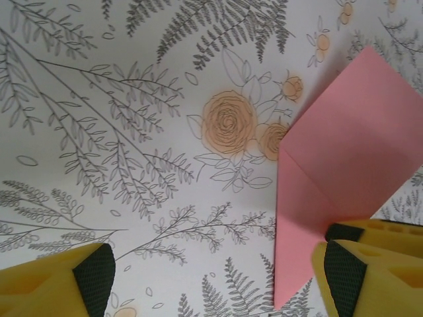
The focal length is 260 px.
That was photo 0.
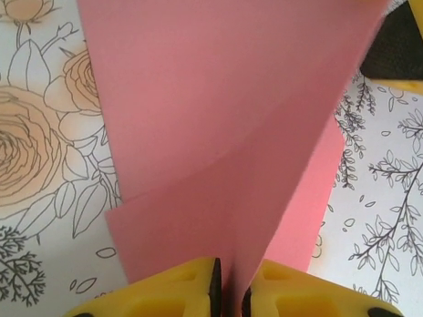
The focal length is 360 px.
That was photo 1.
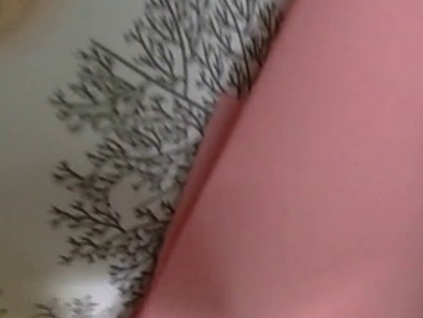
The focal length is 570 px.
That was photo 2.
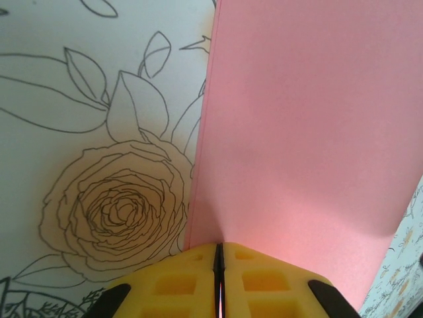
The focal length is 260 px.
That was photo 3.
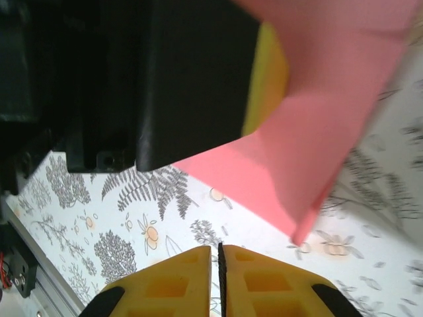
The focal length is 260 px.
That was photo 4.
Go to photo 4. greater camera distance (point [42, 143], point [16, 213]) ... Point [16, 213]
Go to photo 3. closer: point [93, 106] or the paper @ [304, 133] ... Point [93, 106]
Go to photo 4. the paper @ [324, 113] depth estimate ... 11 cm
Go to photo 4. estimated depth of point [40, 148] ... 7 cm
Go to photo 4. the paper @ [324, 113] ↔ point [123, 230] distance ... 17 cm
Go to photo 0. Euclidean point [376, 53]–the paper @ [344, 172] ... 9 cm
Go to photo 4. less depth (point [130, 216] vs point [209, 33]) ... Point [209, 33]
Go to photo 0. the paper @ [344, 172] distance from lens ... 19 cm
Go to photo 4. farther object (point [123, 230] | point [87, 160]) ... Point [123, 230]
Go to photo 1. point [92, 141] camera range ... 12 cm
